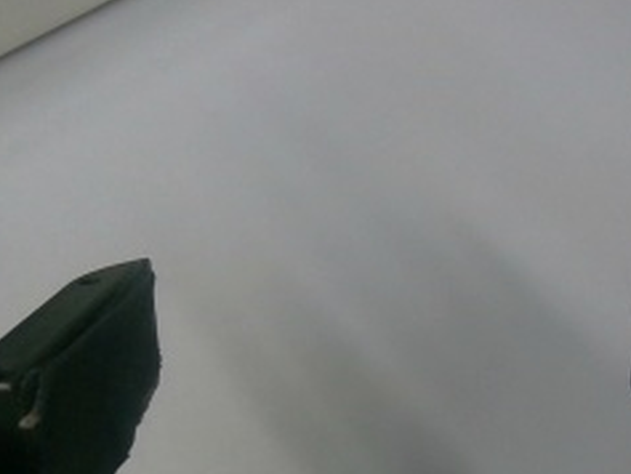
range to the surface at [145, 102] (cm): 28.6
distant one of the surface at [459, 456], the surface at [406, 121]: surface at [406, 121]
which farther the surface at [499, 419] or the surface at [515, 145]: surface at [515, 145]
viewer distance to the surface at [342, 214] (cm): 25.6
